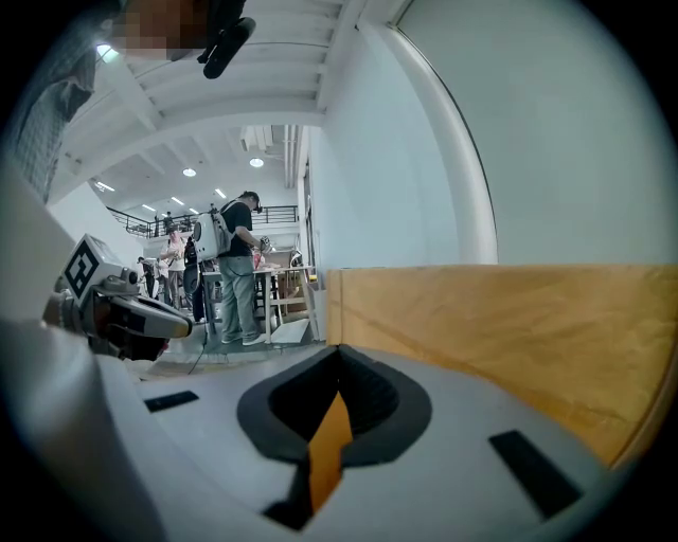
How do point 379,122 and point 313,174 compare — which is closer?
point 379,122

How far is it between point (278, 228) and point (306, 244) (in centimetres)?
152.8

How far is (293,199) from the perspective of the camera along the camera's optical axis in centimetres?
617.5

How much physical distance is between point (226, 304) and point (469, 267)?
185.3 cm

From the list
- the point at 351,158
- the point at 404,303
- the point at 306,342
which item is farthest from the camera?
the point at 306,342

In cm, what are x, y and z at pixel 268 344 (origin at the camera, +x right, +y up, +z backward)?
(-69.0, -74.6, -143.3)

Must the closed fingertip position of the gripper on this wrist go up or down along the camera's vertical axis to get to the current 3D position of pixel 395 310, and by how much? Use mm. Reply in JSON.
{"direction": "down", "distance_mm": 88}

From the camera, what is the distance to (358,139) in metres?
0.752

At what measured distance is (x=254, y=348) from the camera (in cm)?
134.0

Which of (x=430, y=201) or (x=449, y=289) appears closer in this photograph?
(x=449, y=289)

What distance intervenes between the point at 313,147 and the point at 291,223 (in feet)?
14.223

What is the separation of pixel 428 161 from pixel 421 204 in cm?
13.0

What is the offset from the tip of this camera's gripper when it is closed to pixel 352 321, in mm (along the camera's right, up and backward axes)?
(88, -246, -789)

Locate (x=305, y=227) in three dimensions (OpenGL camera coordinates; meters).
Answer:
(-1.197, 1.565, -5.722)

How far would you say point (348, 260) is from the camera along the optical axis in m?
1.117

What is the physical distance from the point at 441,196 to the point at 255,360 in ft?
5.634

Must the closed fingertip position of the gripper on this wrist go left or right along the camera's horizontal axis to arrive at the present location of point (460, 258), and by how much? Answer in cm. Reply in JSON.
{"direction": "right", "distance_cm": 30.0}

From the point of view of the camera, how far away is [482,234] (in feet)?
1.130

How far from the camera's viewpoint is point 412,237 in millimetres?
493

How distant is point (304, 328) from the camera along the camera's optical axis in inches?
71.83

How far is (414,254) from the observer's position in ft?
1.609

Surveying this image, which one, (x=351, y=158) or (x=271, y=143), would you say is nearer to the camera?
(x=351, y=158)

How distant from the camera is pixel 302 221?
5680mm

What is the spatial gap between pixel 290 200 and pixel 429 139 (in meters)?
6.675

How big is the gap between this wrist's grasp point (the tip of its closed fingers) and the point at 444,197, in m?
0.443

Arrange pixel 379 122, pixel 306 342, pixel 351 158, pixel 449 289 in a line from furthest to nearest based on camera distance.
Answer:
pixel 306 342 → pixel 351 158 → pixel 379 122 → pixel 449 289

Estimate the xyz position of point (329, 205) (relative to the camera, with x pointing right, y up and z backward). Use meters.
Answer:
(-0.077, 0.603, -1.453)
